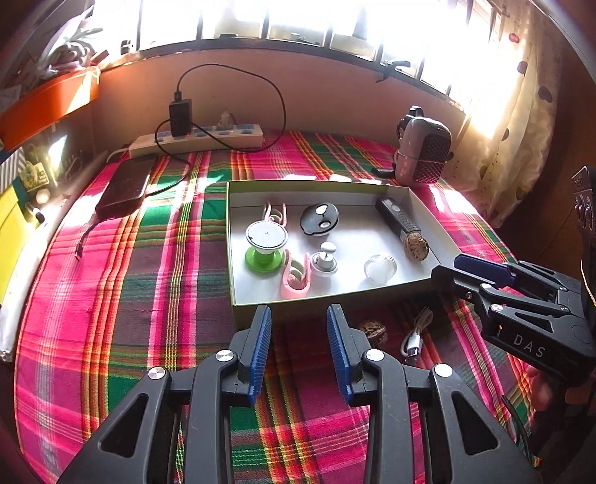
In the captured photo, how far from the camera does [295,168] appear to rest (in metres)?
0.345

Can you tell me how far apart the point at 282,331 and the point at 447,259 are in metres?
0.209

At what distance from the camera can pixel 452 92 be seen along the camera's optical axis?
0.465m

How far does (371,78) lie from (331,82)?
0.106m

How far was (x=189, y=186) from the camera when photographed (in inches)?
10.79

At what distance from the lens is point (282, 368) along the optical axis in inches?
5.75

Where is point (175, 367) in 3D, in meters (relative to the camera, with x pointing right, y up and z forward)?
(-0.086, -0.081, 0.131)

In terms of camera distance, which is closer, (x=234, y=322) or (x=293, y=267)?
(x=234, y=322)

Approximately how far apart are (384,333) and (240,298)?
4.49 inches

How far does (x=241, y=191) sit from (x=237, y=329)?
14.6 centimetres

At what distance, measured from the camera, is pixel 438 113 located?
0.510m

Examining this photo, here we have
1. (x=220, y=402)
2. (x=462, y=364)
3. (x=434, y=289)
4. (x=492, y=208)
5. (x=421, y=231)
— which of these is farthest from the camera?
(x=492, y=208)

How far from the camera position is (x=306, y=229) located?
0.231 metres

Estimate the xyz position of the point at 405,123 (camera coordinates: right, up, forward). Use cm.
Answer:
(19.1, 23.2, 32.9)

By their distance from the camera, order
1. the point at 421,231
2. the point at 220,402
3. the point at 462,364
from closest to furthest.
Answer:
the point at 220,402 → the point at 462,364 → the point at 421,231

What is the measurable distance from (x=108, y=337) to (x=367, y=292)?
209mm

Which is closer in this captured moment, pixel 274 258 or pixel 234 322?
pixel 234 322

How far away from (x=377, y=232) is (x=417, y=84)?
521 millimetres

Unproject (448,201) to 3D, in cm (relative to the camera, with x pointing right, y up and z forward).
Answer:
(30.2, 10.4, 38.3)

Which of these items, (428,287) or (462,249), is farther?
(462,249)

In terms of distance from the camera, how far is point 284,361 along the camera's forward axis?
15.0 centimetres

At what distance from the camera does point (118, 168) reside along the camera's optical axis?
0.908ft

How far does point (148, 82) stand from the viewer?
301 millimetres
